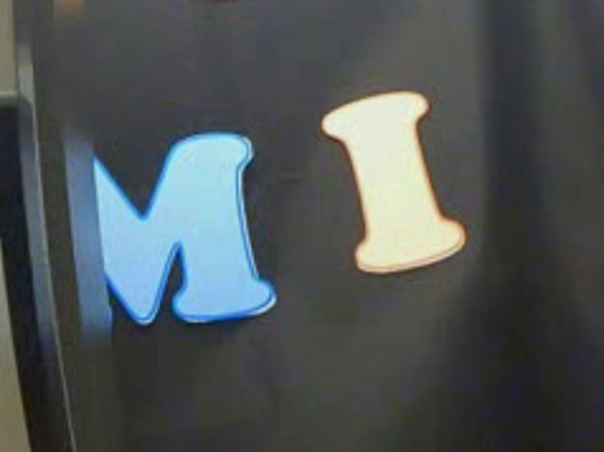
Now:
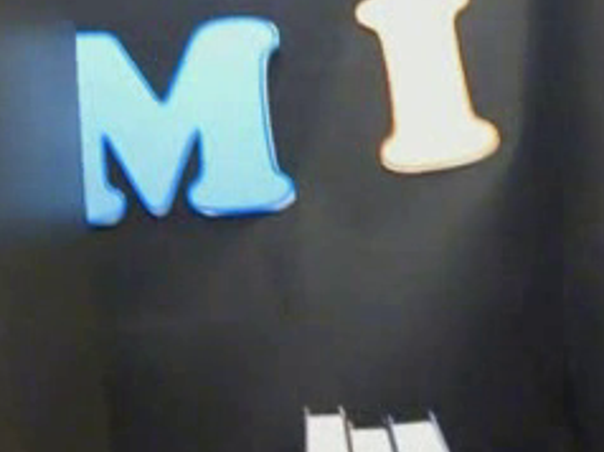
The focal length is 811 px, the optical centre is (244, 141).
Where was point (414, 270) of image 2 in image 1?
[394, 363]
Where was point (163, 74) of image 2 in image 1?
[143, 191]
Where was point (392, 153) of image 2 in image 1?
[366, 255]
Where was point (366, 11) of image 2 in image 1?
[332, 121]
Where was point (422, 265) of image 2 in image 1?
[401, 357]
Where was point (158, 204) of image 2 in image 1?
[144, 314]
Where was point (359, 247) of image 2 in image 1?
[341, 344]
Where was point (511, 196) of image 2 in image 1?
[480, 289]
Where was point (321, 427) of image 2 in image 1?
out of view
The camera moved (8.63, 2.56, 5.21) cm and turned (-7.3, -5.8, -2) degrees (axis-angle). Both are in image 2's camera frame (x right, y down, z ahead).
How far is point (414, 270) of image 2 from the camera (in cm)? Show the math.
In image 1: (394, 363)
Lens distortion: too large to triangulate
Estimated depth ≈ 103.3 cm
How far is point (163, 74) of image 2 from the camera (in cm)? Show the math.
In image 1: (143, 191)
Lens distortion: too large to triangulate
Estimated depth ≈ 112.0 cm
